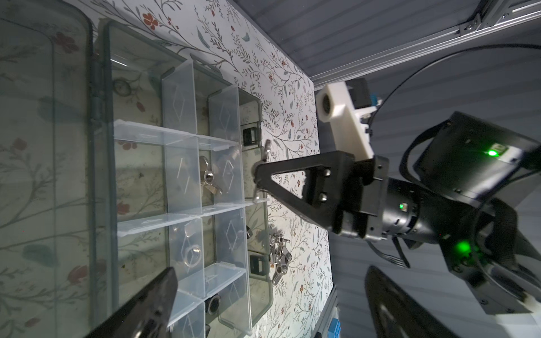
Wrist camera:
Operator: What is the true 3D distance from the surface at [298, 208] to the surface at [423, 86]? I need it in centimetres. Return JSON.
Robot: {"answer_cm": 64.2}
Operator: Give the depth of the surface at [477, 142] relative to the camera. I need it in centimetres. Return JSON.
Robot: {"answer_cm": 14.8}
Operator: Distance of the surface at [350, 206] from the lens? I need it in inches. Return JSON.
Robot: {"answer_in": 6.5}
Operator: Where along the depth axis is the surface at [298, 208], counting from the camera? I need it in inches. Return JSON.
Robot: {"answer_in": 6.7}
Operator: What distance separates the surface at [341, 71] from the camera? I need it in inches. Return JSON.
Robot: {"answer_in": 26.3}
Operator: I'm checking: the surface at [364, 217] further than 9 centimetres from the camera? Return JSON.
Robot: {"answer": true}
